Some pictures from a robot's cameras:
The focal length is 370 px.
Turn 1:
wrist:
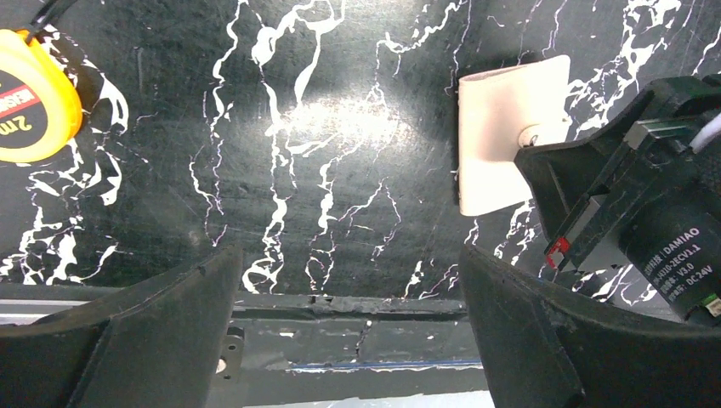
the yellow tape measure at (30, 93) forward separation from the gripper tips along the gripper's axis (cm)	7.1
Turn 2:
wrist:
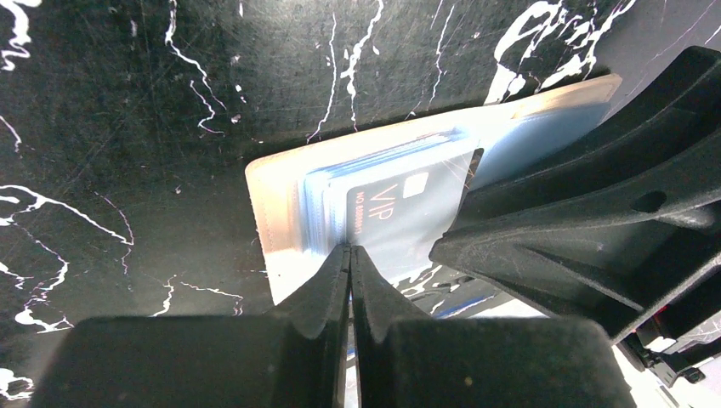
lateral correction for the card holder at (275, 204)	left
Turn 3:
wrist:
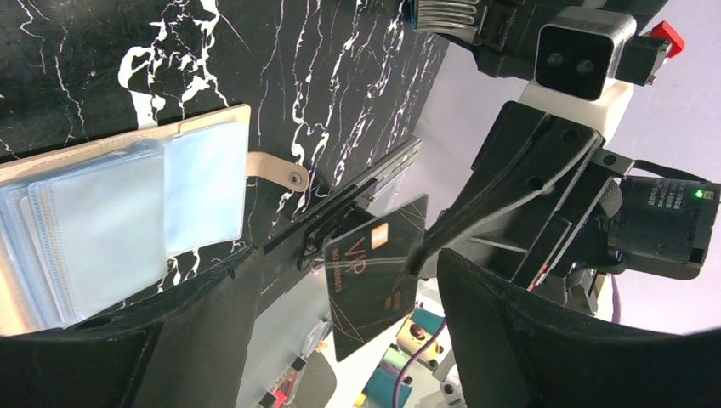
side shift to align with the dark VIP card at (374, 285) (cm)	1.2 to the right
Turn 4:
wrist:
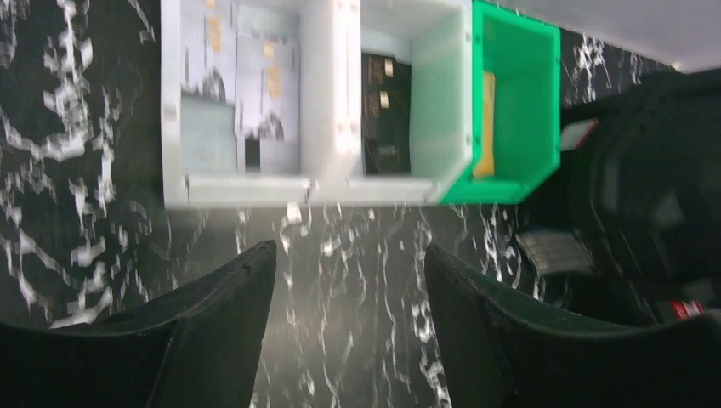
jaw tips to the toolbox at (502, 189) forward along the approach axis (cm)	18.4
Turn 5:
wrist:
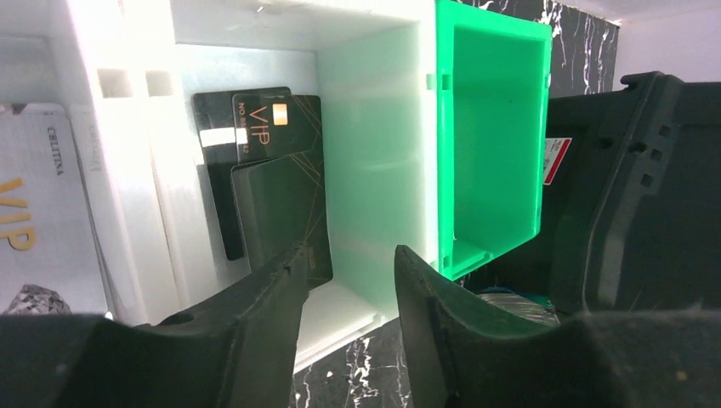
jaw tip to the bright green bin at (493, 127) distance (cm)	17.5
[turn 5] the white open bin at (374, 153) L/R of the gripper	right
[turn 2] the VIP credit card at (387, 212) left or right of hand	right
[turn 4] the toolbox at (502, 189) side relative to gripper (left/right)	right
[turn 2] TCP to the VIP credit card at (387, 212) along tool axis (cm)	0.7
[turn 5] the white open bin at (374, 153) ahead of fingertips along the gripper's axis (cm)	6.3
